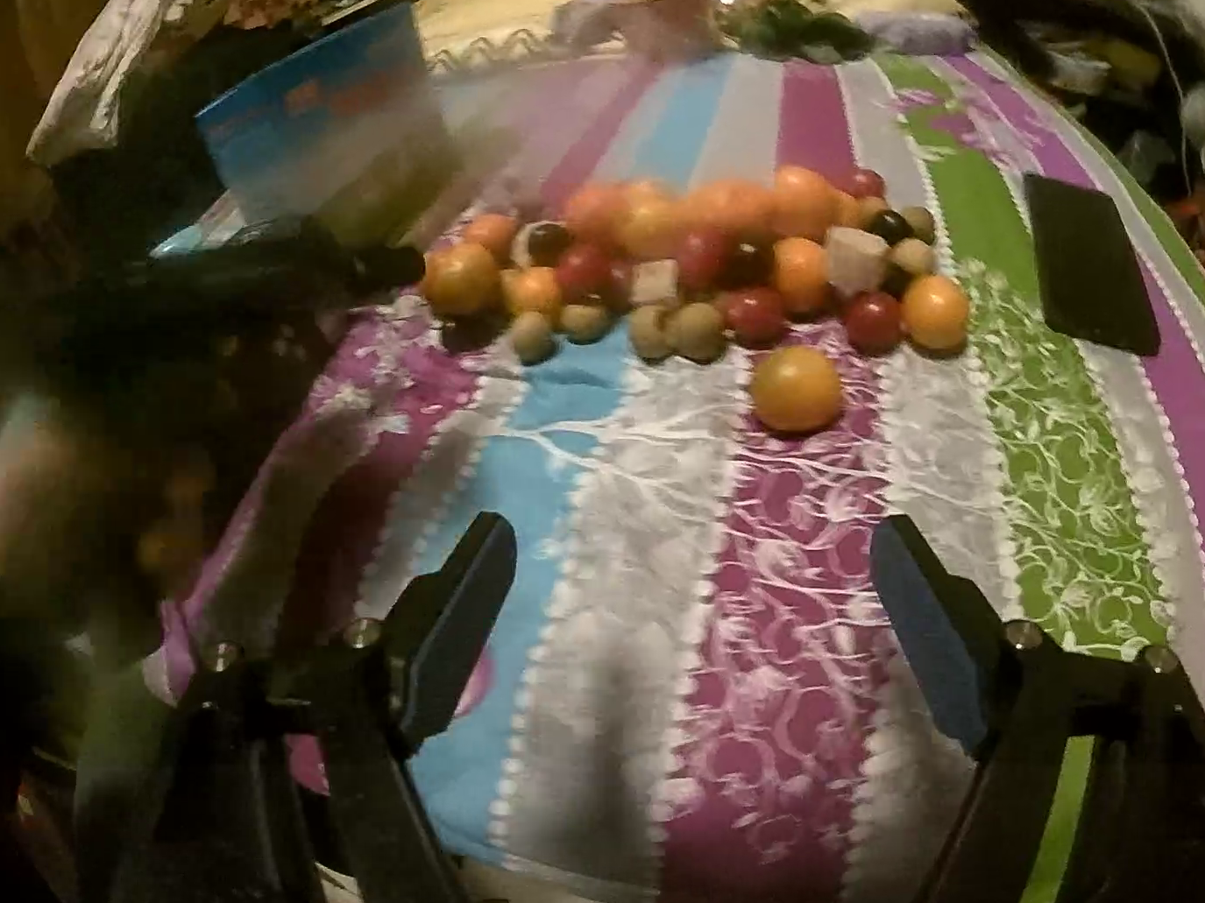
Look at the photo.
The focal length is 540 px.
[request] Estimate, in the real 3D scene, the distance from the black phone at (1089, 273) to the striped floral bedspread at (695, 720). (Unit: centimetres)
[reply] 30.0
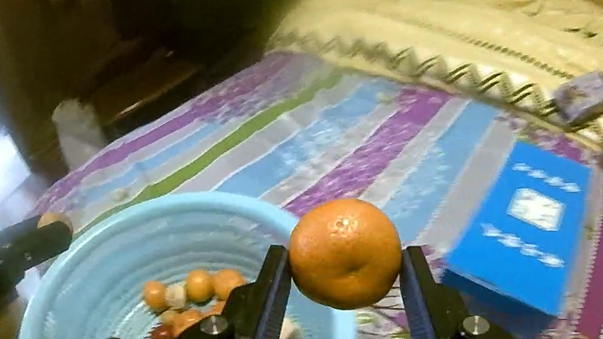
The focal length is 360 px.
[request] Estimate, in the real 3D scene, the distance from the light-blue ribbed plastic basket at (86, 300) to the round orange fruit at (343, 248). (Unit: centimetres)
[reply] 39.4
